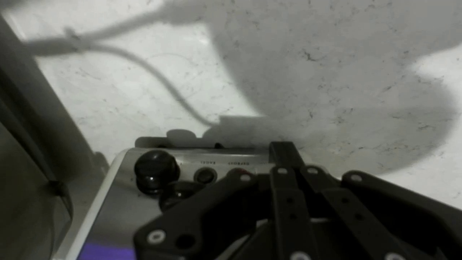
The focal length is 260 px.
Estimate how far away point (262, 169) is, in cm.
18.3
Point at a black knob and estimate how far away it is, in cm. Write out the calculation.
Position in the image: (156, 166)
Edges: (136, 181), (175, 161)
Size in the image = sqrt((175 - 136)^2 + (181 - 161)^2) = 44 px
Physical size: about 2.8 cm
Distance from the camera = focal length * physical size / size in the image = 260 * 2.8 / 44 = 16.5 cm
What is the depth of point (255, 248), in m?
0.083
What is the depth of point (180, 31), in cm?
16.0
